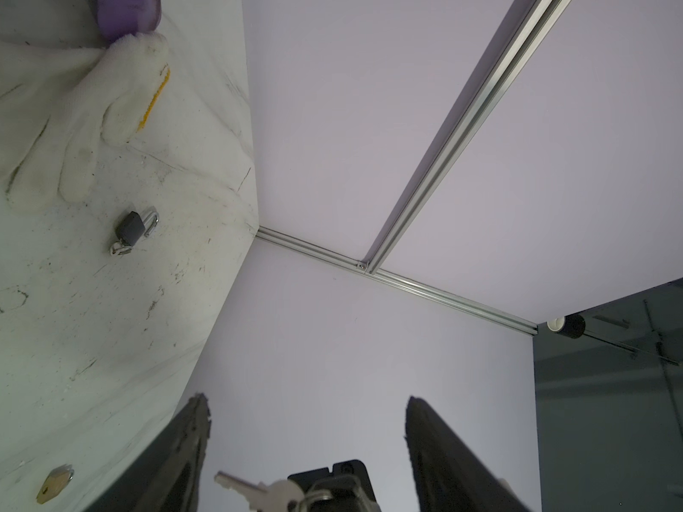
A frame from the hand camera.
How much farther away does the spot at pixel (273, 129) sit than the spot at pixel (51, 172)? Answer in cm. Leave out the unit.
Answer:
40.2
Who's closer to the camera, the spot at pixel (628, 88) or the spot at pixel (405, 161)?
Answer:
spot at pixel (628, 88)
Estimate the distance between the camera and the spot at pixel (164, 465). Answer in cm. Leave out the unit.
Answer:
6.4
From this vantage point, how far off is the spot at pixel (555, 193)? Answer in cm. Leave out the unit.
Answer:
56.5
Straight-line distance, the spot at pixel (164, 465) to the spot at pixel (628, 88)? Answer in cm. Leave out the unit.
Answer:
58.5
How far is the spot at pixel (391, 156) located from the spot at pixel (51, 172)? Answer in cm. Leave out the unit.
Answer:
52.7
